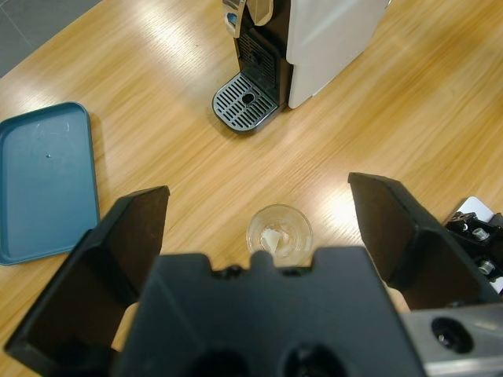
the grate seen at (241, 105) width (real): 8 cm
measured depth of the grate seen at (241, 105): 35 cm
